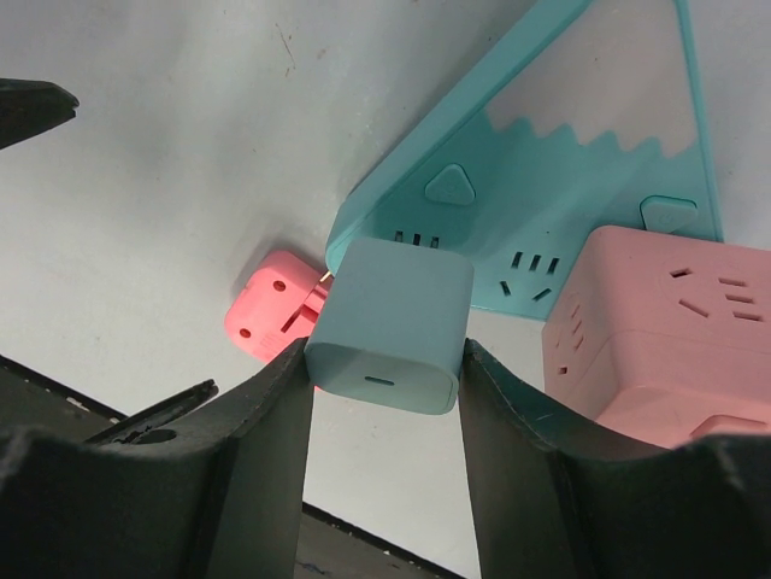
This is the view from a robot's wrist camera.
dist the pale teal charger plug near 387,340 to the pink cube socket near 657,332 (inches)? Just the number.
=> 2.7
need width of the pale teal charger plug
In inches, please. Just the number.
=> 1.5
